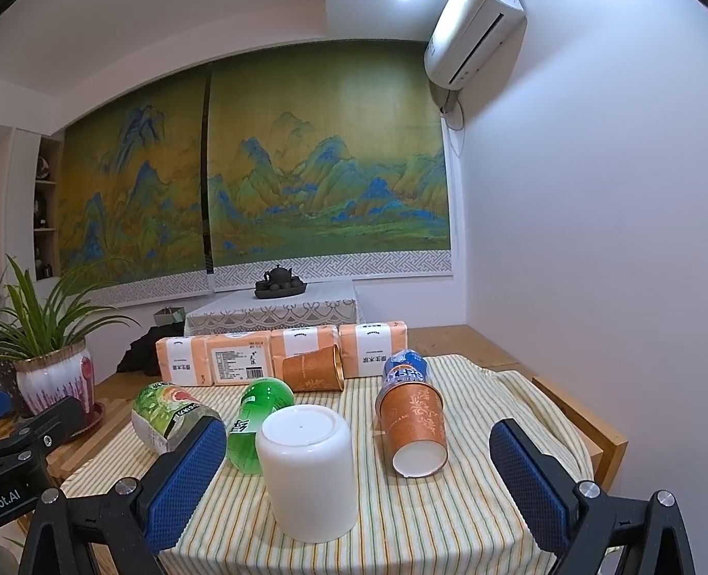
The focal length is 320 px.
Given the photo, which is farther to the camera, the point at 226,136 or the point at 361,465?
the point at 226,136

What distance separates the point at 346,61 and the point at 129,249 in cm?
194.6

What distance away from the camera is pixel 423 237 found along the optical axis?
6.258ft

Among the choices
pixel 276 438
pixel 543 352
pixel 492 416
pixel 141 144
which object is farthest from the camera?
pixel 141 144

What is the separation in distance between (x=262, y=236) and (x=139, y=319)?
109.6 cm

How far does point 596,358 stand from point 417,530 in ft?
2.953

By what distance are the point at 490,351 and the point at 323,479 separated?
4.809 feet

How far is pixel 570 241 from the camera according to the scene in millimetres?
893

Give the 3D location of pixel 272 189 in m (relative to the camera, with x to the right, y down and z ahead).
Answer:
(-0.497, -0.611, 1.840)

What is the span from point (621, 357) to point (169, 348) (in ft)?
3.630

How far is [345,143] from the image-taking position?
71.51 inches

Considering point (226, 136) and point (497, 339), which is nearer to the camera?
point (497, 339)

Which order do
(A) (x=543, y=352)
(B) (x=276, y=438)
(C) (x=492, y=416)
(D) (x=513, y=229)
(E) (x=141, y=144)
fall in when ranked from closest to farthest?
(B) (x=276, y=438) → (C) (x=492, y=416) → (A) (x=543, y=352) → (D) (x=513, y=229) → (E) (x=141, y=144)

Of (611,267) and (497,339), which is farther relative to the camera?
(497,339)

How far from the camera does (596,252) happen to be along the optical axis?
75.7cm

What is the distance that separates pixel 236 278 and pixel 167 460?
1961 millimetres

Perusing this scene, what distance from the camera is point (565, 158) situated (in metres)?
0.840

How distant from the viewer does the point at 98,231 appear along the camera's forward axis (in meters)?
1.785

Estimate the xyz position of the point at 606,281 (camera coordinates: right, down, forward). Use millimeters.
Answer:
(741, -45, 718)

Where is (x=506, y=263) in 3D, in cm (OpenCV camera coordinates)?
(72.6, -12.9, 138.8)

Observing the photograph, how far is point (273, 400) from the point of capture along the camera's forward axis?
1.107 feet

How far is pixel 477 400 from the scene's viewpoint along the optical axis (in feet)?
1.311

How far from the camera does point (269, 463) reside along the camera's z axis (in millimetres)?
188
